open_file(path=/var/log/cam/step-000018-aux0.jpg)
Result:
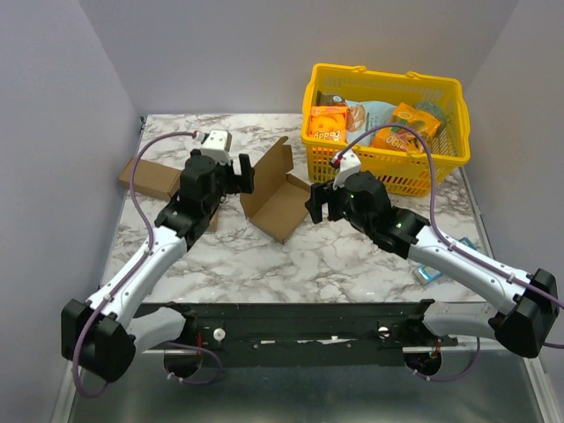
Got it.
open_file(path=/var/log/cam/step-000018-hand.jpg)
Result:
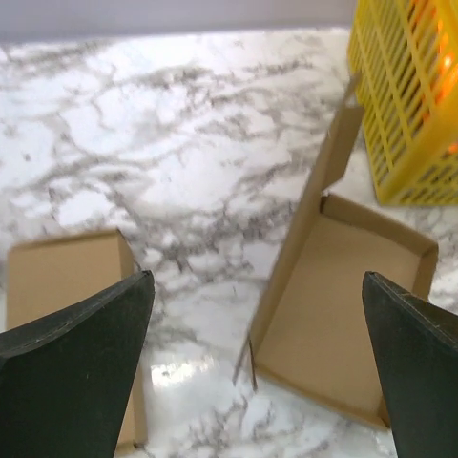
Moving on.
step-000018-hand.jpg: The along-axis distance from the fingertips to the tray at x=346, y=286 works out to 5.2 inches.
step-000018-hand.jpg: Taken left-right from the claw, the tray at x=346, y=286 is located 3.4 inches right.
